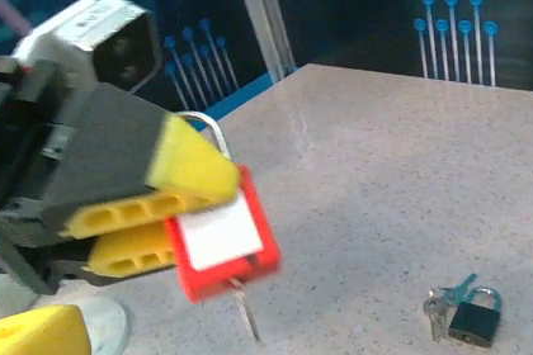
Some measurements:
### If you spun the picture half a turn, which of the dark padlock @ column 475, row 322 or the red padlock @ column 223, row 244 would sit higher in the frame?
the dark padlock

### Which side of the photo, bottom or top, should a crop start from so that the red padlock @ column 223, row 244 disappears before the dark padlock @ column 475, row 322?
top

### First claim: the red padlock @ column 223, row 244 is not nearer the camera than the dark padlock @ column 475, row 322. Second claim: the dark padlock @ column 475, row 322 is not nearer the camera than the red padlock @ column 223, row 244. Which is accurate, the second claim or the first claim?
the second claim

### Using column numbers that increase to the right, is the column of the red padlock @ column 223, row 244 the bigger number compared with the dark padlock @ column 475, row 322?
no

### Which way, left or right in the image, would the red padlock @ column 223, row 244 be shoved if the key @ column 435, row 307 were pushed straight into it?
left

